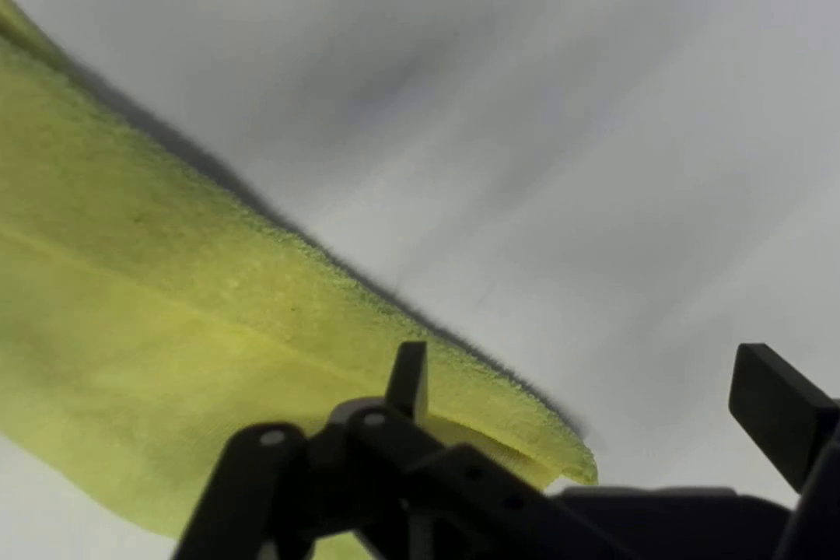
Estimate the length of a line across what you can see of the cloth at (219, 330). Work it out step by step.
Real span: about 15.3 cm
Edge pixels: (94, 499), (293, 231)
Apparent span = sqrt((293 - 94)^2 + (499 - 231)^2) = 334 px
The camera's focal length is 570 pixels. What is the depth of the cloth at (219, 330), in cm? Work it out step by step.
Distance from the camera = focal length * real span / apparent span = 570 * 15.3 / 334 = 26.1 cm
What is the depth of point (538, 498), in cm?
8.6
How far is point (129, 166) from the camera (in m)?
0.221
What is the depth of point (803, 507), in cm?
8.3
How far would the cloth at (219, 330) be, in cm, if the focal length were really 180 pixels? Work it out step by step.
Distance from the camera = focal length * real span / apparent span = 180 * 15.3 / 334 = 8.2 cm
